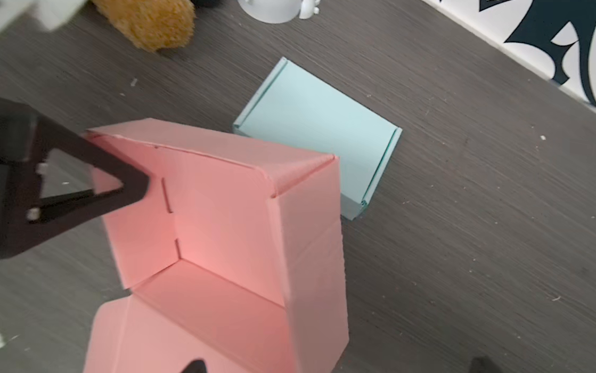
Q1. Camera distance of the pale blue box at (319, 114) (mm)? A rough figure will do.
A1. 382

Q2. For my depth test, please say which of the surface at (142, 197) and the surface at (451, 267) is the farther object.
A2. surface at (451, 267)

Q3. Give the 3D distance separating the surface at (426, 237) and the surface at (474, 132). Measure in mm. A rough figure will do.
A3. 166

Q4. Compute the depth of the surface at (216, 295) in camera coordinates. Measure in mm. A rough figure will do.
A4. 244

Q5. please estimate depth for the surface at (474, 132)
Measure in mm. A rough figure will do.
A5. 454

